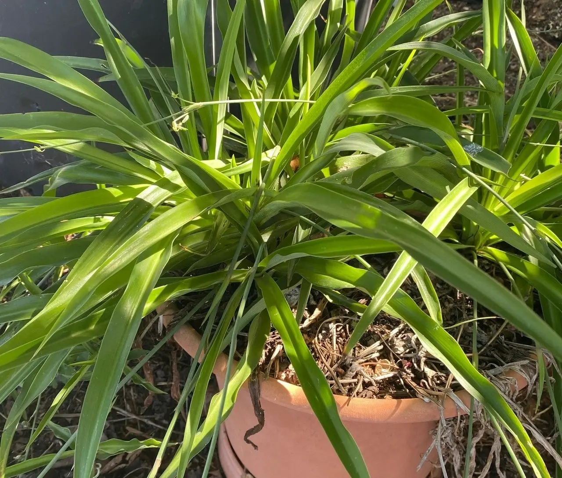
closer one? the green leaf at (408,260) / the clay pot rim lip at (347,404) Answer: green leaf
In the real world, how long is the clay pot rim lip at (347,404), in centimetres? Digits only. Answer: 31
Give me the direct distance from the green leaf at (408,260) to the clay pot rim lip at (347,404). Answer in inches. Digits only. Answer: 6
